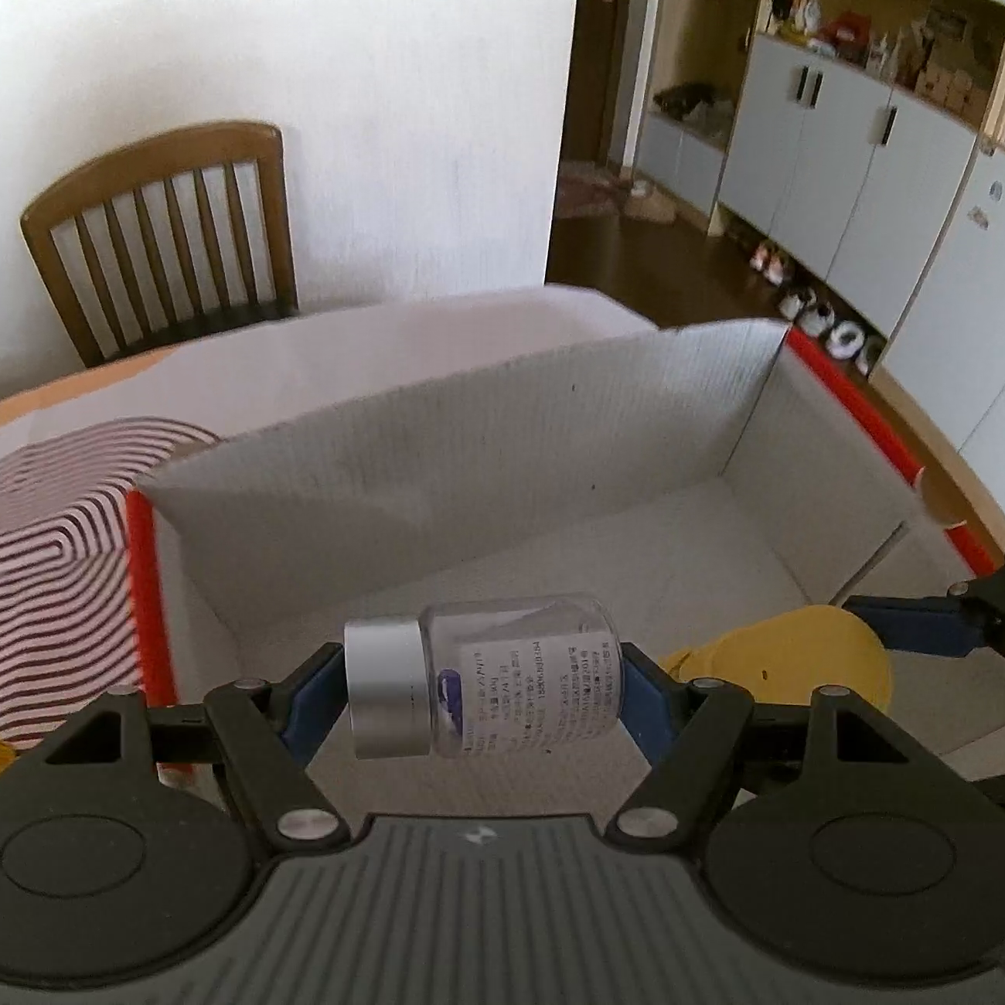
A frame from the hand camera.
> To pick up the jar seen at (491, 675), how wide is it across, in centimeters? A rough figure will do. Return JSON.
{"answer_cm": 4}
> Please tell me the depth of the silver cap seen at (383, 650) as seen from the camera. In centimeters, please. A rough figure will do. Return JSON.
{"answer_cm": 13}
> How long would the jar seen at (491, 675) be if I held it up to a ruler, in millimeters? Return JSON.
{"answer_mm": 63}
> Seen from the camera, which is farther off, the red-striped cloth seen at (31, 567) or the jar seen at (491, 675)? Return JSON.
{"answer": "red-striped cloth"}
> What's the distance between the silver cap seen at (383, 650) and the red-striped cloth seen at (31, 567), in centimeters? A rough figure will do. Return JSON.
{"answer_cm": 26}
